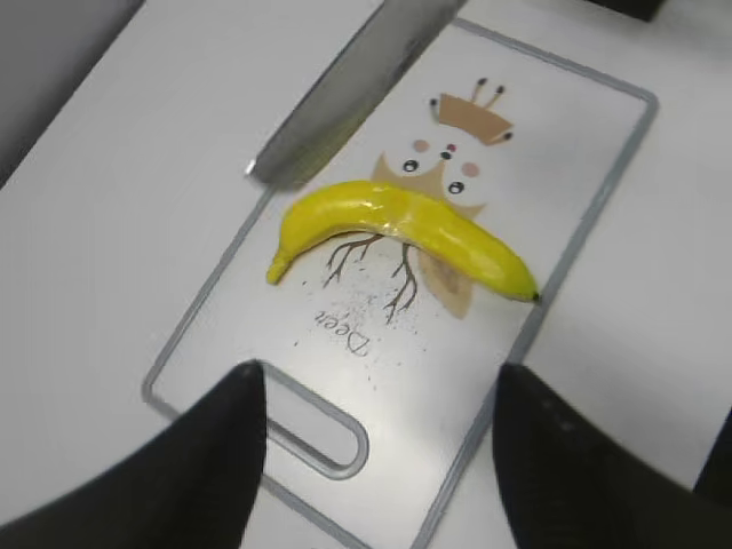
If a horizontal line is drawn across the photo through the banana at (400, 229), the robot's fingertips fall below it.
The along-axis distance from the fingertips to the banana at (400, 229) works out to 25.2 cm.
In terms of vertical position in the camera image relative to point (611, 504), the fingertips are further up.
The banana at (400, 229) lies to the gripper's right.
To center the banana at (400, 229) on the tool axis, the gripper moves 1.7 cm right and 3.9 cm down.
